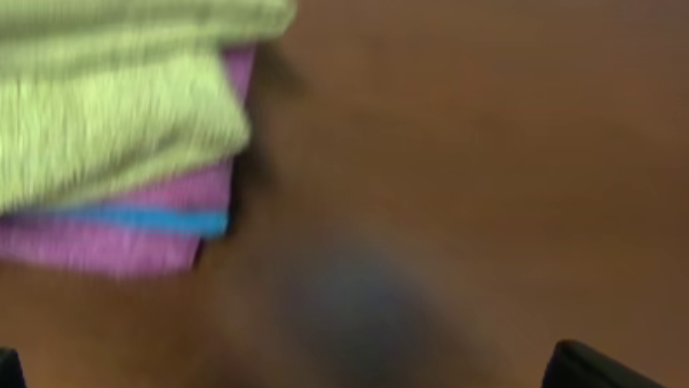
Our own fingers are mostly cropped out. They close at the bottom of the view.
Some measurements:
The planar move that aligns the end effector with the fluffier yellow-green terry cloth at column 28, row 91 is 9.6 cm to the left and 0.3 cm up.
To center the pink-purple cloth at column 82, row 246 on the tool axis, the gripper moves 9.4 cm to the left and 8.3 cm down.
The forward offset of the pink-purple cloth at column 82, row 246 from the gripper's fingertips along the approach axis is 16.2 cm.
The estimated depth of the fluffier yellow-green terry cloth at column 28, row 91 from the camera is 22.2 cm.
